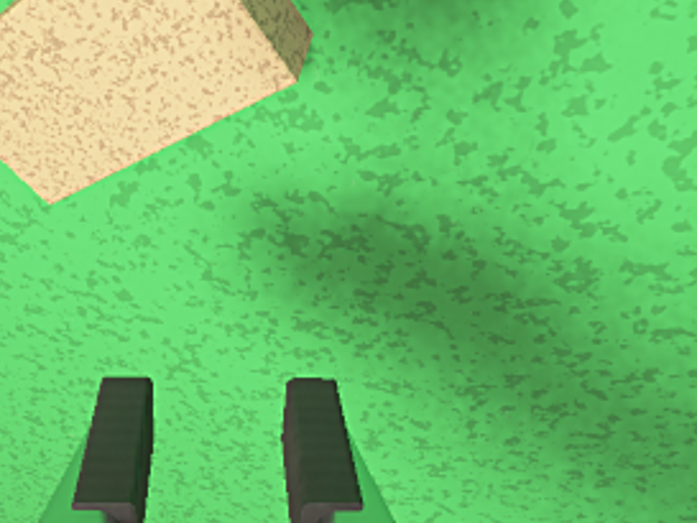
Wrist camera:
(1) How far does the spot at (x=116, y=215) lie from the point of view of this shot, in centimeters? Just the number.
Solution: 27.2
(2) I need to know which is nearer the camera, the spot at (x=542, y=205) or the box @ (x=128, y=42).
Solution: box @ (x=128, y=42)
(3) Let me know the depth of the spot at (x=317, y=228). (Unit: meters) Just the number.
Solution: 0.262
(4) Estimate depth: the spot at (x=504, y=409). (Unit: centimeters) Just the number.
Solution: 33.8
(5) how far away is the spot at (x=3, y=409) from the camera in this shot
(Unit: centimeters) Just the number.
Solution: 43.7
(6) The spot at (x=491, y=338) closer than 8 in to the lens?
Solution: No.
